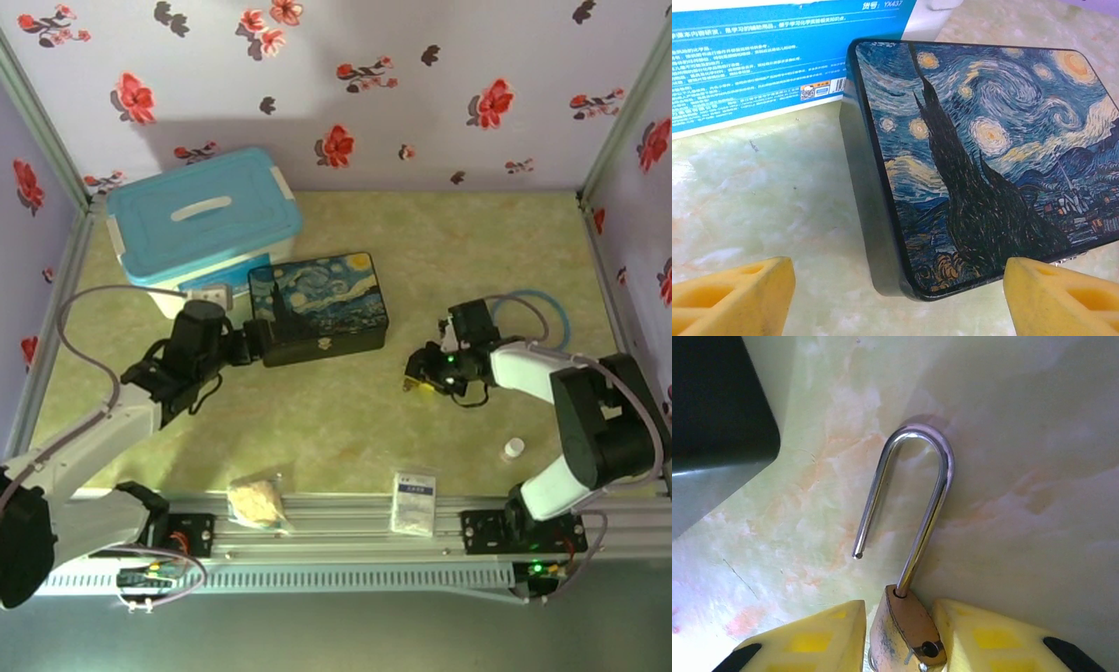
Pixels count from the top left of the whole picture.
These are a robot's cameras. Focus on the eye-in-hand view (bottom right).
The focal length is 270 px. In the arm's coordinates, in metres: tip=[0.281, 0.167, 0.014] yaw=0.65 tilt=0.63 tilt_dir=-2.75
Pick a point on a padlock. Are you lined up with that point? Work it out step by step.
Padlock: pixel (897, 633)
Spot straight below the gripper: (902, 610)
Offset right in the image: about 0.006 m
Offset up in the image: about 0.002 m
Image right, in the arm's axes = (cos(yaw), sin(yaw)) = (cos(0.65), sin(0.65)) = (0.796, 0.605)
Image up, in the arm's axes = (-sin(yaw), cos(yaw)) = (-0.605, 0.796)
Move = offset right * image right + offset up * image up = 0.006 * (0.796, 0.605) + 0.002 * (-0.605, 0.796) = (0.004, 0.005) m
Target = tip + move = (0.281, 0.167) + (0.004, 0.005) = (0.285, 0.172) m
Length of the move = sqrt(0.004^2 + 0.005^2) = 0.006 m
Lined up (within 0.02 m)? 0.006 < 0.02, so yes
